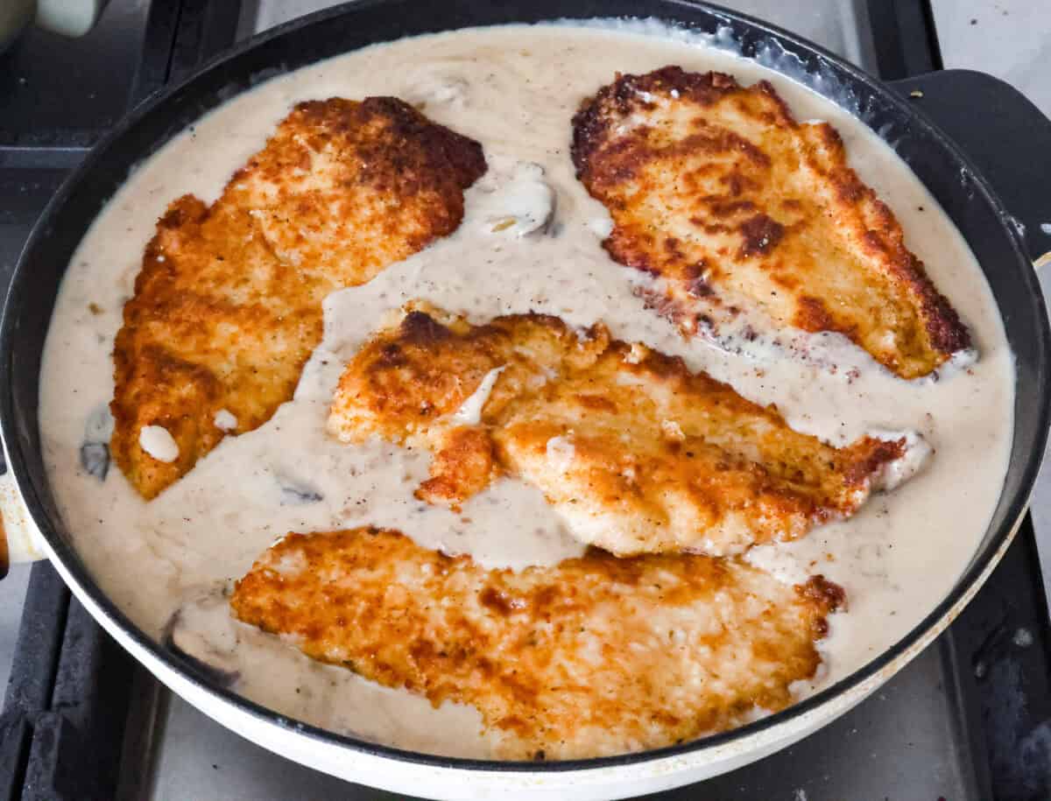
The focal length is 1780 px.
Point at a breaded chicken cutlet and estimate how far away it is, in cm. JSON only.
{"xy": [546, 638], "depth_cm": 48.0}
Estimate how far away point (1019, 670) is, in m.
0.542
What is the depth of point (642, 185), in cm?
58.8
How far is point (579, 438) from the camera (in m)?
0.512
